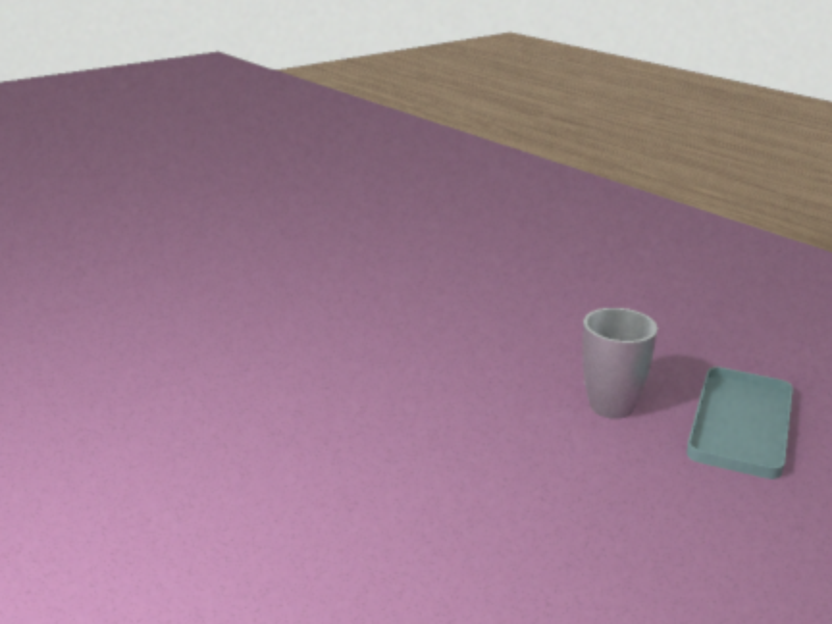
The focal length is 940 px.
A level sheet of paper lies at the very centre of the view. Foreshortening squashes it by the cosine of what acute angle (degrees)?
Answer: 62 deg
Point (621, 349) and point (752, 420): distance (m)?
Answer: 0.132 m
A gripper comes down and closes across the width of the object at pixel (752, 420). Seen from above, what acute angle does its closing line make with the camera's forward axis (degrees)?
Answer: 67 deg
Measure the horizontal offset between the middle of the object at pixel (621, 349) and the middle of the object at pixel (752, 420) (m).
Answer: 0.102 m
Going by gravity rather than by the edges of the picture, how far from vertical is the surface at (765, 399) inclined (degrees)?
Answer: 90 deg
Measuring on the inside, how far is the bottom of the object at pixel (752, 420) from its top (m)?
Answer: 0.008 m
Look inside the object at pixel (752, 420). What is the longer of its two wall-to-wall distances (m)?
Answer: 0.127 m
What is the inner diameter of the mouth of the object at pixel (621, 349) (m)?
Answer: 0.052 m
